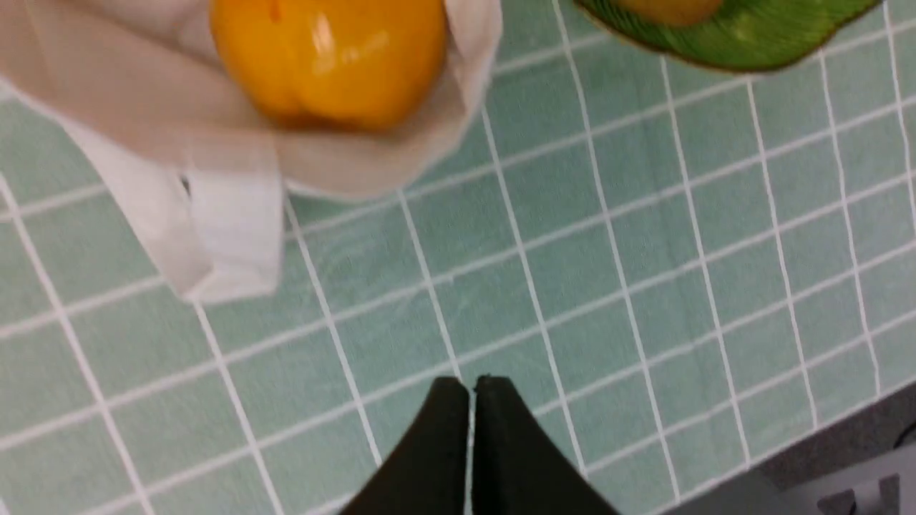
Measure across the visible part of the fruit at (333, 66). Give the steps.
True span ≈ 7.0 cm
Edges: (224, 66), (441, 66)
Apparent span = 441 − 224 = 217 px
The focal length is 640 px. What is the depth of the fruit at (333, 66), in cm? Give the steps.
Distance = focal length × true span / apparent span = 640 × 7.0 / 217 = 20.6 cm
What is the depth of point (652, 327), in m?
0.33
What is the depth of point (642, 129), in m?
0.32
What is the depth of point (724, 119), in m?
0.33
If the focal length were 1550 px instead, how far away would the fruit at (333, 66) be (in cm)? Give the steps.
Distance = focal length × true span / apparent span = 1550 × 7.0 / 217 = 50.0 cm
